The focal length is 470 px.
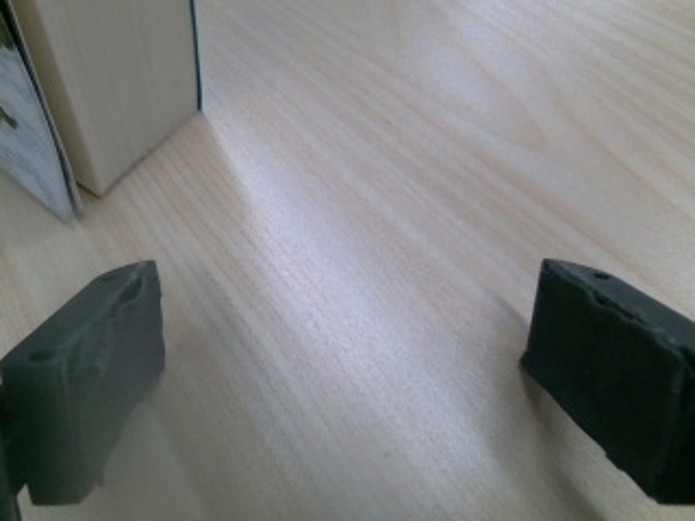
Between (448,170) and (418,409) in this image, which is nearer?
(418,409)

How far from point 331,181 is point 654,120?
0.317 feet

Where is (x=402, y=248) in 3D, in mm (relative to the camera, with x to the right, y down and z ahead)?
(13, -3, 117)

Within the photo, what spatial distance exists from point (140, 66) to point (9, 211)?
0.051m

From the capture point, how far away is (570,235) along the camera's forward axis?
12.3 cm

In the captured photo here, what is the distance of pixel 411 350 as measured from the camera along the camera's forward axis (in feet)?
0.345

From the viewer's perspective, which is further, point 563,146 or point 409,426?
point 563,146

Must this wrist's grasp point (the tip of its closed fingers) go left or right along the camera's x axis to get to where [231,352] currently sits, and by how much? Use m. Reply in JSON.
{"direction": "left", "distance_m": 0.024}

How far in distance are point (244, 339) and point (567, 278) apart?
0.065 meters

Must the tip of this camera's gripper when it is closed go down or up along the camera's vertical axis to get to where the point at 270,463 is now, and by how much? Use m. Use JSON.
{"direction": "down", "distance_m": 0.031}

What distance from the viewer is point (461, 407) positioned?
0.100 metres

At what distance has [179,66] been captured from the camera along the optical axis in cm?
12.0

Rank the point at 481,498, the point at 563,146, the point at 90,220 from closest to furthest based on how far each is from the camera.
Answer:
the point at 481,498, the point at 90,220, the point at 563,146

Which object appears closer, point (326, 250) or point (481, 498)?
point (481, 498)

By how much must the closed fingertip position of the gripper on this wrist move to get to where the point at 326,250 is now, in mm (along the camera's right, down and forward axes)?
(-4, -11, 3)

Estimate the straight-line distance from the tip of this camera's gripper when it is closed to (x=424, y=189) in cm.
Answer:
3.7

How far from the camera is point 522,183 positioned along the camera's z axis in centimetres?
13.0

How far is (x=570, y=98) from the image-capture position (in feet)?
0.480

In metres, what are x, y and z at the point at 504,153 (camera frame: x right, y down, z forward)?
(0.043, -0.030, 0.134)

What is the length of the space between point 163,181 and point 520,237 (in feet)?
0.304

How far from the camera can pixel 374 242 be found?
0.117 metres

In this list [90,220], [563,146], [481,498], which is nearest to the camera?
[481,498]

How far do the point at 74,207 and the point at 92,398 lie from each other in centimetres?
6.9

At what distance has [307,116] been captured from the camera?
0.136 meters

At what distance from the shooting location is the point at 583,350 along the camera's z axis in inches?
3.16

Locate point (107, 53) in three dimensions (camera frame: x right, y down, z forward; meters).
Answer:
(-0.052, -0.045, 0.098)

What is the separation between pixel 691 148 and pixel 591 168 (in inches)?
1.20
